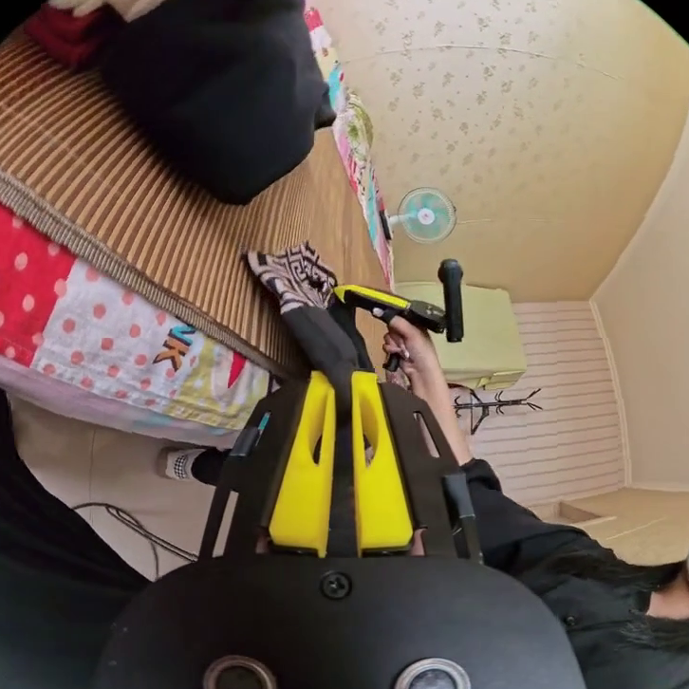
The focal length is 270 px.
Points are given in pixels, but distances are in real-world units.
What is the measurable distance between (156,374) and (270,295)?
17.5 centimetres

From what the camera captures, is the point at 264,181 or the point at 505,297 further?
the point at 505,297

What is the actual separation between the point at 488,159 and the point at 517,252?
0.99 m

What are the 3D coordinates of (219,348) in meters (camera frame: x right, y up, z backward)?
(-0.116, -0.002, -0.235)

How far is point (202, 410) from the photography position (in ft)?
0.79

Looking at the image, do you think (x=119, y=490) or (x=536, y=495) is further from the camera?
(x=536, y=495)

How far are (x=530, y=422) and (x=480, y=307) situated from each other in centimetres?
128.2

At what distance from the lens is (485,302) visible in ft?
8.07

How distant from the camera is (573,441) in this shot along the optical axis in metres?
2.04

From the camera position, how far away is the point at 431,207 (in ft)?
5.04

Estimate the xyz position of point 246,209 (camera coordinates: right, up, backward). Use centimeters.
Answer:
(-11.6, 16.3, -28.9)

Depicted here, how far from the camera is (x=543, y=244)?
6.276ft

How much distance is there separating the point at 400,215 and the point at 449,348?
1249mm

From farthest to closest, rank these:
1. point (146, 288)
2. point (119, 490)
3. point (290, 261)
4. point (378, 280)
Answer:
1. point (378, 280)
2. point (119, 490)
3. point (290, 261)
4. point (146, 288)

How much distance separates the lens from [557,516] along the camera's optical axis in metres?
1.84

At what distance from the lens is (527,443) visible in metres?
2.19

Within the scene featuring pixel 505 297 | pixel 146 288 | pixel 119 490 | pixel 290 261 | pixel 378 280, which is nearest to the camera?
pixel 146 288

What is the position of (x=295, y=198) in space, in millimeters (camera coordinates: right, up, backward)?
(-85, 258, -436)

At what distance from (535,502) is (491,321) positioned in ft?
6.24

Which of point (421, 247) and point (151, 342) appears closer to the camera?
point (151, 342)

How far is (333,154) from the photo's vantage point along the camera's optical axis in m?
0.73

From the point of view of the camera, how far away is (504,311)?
2.41 m

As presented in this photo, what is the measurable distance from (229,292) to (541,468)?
3046mm
